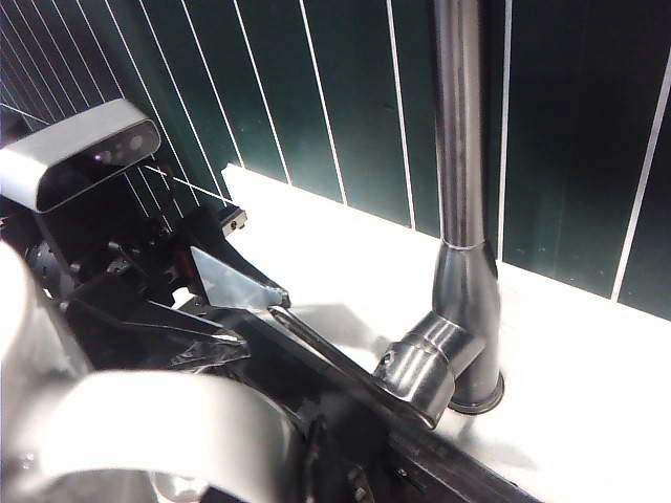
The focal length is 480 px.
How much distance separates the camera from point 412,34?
29.2cm

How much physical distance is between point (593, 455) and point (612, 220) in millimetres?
146

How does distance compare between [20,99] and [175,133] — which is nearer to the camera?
[175,133]

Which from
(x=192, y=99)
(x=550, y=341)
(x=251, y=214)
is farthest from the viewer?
(x=251, y=214)

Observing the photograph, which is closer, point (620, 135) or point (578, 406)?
point (620, 135)

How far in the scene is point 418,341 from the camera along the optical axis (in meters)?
0.271

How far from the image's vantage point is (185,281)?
11.68 inches

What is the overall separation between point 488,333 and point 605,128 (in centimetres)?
12.9

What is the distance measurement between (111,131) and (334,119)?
0.656 ft

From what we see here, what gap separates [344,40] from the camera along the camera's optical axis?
331mm

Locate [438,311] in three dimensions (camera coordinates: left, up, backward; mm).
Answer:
(-58, -37, -283)

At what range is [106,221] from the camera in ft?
0.861

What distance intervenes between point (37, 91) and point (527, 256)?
0.957 m

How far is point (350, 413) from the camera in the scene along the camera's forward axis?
34.1cm

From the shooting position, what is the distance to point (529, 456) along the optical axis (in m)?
0.305

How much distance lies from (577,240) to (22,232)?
33.7cm

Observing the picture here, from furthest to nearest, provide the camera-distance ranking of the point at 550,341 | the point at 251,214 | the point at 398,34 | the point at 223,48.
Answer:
the point at 251,214 > the point at 223,48 > the point at 550,341 > the point at 398,34

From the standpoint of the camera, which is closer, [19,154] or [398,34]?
[19,154]

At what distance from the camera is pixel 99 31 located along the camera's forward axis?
57.9 centimetres

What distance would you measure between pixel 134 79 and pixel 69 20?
0.133 meters

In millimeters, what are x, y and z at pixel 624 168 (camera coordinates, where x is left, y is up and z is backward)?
(-150, 43, -254)

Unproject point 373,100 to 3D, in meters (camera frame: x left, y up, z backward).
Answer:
(-0.023, 0.109, -0.345)

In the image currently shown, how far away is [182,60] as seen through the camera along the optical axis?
1.602ft
